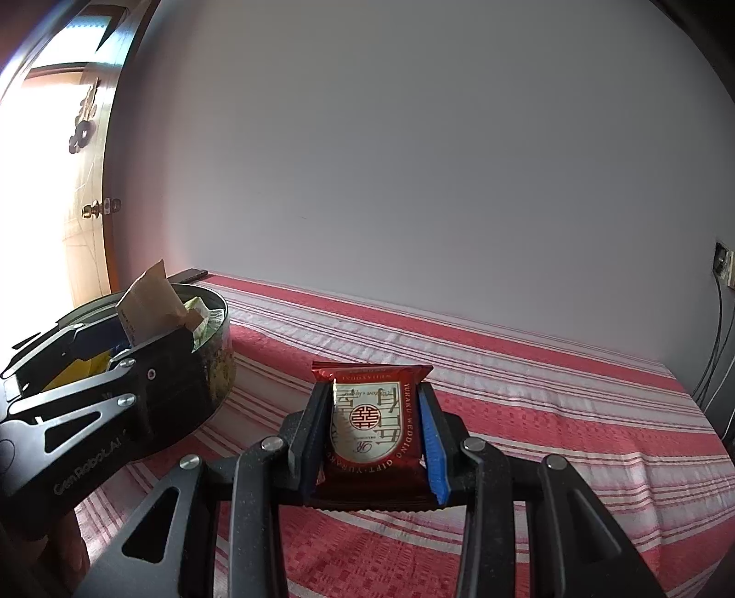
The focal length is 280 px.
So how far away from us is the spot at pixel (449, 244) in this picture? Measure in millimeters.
416
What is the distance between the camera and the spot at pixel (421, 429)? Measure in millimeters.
83
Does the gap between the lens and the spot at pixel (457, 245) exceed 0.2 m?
yes
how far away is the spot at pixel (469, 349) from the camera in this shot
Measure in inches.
13.0
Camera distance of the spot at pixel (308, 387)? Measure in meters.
0.243
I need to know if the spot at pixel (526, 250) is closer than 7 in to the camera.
no
